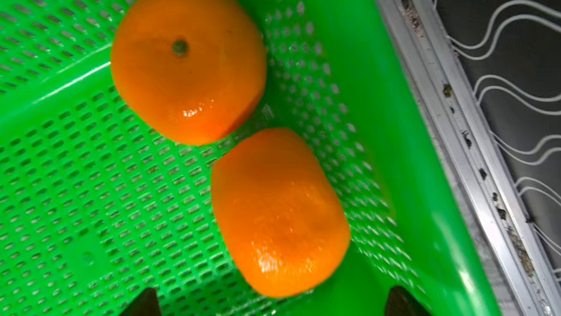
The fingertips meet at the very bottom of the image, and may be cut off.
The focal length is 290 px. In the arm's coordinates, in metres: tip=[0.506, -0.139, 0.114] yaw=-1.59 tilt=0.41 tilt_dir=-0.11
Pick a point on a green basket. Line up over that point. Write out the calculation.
Green basket: at (10, 156)
Going straight down, the gripper lands at: (275, 273)
Error right in the image ≈ -0.163 m
Error up in the image ≈ 0.036 m
Image right, in the arm's axes = (cos(yaw), sin(yaw)) = (cos(-1.59), sin(-1.59)) = (-0.019, -1.000)
Image up, in the arm's axes = (-sin(yaw), cos(yaw)) = (1.000, -0.019)
Move = error right × image right + error up × image up = -0.163 × (-0.019, -1.000) + 0.036 × (1.000, -0.019) = (0.039, 0.162) m
Goal = tip + move = (0.506, -0.139) + (0.039, 0.162) = (0.545, 0.023) m
Length of the move = √(0.039² + 0.162²) = 0.167 m
Lined up to begin with (within 0.02 m)? 0.167 ≥ 0.02, so no
